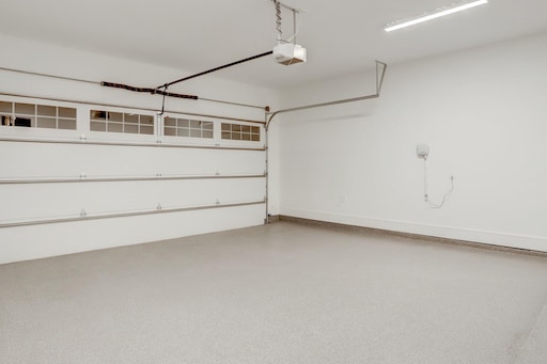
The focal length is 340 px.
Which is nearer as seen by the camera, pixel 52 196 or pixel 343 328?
pixel 343 328

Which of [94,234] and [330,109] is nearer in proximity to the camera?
[94,234]

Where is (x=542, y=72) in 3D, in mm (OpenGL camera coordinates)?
(3426, 1413, -4549)

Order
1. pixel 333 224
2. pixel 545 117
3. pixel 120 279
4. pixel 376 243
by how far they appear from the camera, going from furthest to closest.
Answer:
pixel 333 224, pixel 376 243, pixel 545 117, pixel 120 279

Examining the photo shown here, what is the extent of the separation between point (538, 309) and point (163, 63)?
18.4ft

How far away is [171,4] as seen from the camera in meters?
3.50

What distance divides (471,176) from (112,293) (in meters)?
4.93

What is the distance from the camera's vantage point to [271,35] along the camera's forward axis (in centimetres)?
437

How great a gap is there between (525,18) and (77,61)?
18.8ft

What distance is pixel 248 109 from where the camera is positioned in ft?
23.2

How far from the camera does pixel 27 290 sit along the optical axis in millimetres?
3237

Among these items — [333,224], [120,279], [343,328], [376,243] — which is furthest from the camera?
[333,224]

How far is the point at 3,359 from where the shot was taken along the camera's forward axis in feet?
6.79

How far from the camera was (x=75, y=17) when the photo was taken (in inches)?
146

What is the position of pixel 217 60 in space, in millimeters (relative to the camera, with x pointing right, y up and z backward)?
(-908, 1956, -5411)

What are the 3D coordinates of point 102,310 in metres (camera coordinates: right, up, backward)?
(-1.44, -1.07, -2.82)

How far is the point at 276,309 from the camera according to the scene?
292 centimetres

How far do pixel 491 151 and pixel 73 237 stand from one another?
6.01 m

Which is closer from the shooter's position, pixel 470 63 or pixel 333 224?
pixel 470 63

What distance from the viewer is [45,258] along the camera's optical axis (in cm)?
441

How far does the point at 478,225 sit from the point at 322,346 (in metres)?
3.84

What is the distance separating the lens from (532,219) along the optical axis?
4.67 metres

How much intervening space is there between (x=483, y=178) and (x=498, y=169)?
222 mm
